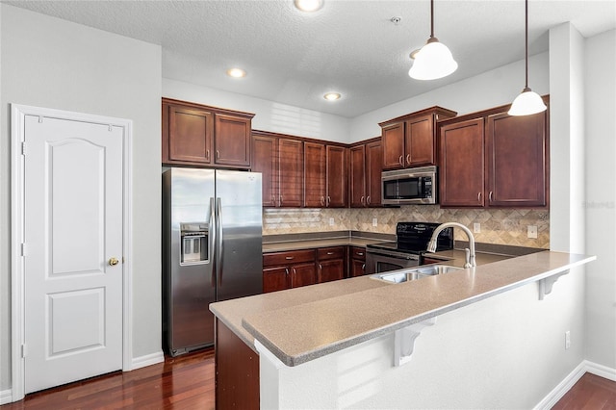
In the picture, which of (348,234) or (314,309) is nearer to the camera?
(314,309)

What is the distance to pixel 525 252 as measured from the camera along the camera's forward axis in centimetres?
321

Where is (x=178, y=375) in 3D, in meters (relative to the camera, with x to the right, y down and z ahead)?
(-1.06, 1.40, 2.73)

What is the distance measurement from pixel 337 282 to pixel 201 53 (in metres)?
2.48

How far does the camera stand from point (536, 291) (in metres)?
2.16

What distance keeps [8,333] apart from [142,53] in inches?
94.4

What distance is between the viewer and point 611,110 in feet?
8.64

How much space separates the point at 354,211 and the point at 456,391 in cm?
379

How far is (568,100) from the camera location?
256cm

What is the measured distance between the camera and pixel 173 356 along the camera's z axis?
309 cm

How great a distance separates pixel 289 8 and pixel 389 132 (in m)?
2.11

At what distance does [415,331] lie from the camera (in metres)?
1.26

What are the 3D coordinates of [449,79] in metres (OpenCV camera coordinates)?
(1.59, -1.42, 3.75)

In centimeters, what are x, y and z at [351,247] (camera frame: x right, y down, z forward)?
(59, 58, 448)

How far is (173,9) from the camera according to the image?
242 cm

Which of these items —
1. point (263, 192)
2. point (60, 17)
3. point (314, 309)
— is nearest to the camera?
point (314, 309)

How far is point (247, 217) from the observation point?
11.5ft

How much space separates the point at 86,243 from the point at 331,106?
3429mm

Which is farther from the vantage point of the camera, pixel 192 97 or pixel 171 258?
pixel 192 97

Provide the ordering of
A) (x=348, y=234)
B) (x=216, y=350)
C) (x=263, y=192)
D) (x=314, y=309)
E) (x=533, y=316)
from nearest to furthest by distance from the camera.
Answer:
(x=314, y=309)
(x=216, y=350)
(x=533, y=316)
(x=263, y=192)
(x=348, y=234)

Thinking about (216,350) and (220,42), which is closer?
(216,350)

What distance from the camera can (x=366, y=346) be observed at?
1.25 meters

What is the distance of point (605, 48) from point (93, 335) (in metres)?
4.74
